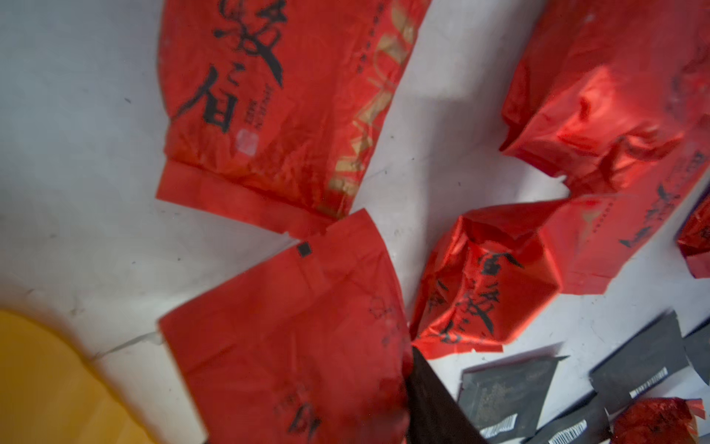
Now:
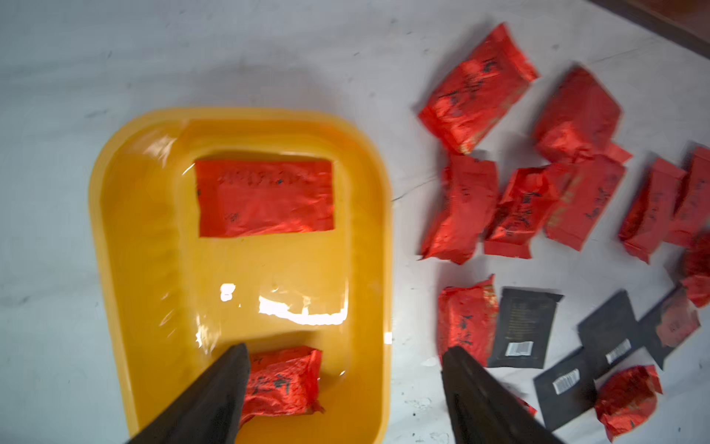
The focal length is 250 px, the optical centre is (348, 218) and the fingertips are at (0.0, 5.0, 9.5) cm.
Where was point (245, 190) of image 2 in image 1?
out of view
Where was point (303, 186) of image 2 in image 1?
out of view
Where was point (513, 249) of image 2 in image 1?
[463, 347]
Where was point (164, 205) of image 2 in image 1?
out of view
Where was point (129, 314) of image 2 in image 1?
out of view
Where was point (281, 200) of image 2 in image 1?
out of view
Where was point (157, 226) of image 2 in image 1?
out of view
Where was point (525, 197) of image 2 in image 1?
[487, 261]
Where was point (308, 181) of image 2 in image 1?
out of view
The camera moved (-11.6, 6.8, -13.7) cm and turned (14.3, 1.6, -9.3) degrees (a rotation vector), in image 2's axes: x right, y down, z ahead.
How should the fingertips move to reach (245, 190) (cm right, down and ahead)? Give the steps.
Same point in image 1: out of view, so can't triangulate
Depth ≈ 18.6 cm
Right of the camera = (x - centre x) * depth / focal length = (245 - 348) * 18.6 / 250 = -7.7 cm
Down from the camera = (y - centre y) * depth / focal length = (190 - 218) * 18.6 / 250 = -2.1 cm
Offset = (right, down, depth) - fingertips = (-7.7, -2.1, 18.6) - (0.0, 5.0, 9.5) = (-7.7, -7.1, 9.1) cm
Between the fingers? no
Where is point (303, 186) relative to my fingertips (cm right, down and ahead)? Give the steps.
Same point in image 1: out of view, so can't triangulate
Depth ≈ 19.9 cm
Right of the camera = (x - centre x) * depth / focal length = (303 - 348) * 19.9 / 250 = -3.6 cm
Down from the camera = (y - centre y) * depth / focal length = (186 - 218) * 19.9 / 250 = -2.5 cm
Offset = (right, down, depth) - fingertips = (-3.6, -2.5, 19.9) - (0.0, 5.0, 9.5) = (-3.6, -7.5, 10.4) cm
Between the fingers? no
